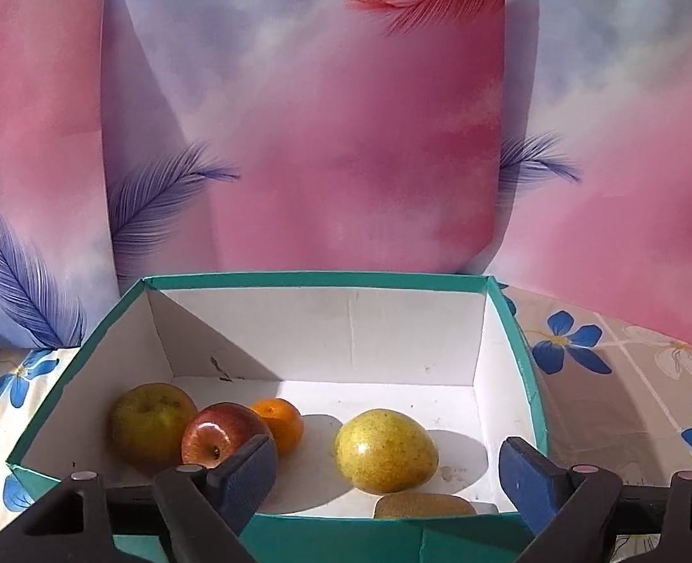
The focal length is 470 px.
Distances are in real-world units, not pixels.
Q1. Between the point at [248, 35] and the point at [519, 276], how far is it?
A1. 38.5 centimeters

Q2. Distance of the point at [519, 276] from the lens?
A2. 52.2 centimeters

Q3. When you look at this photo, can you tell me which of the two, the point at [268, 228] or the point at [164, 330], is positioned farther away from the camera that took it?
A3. the point at [268, 228]

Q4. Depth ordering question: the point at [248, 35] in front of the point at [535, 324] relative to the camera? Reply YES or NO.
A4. YES

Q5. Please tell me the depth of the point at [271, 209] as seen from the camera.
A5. 48.8 centimeters

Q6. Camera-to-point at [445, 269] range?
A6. 53.0 centimeters

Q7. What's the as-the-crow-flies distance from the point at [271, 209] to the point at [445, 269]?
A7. 20.2 centimeters

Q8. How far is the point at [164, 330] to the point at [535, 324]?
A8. 36.0 centimeters

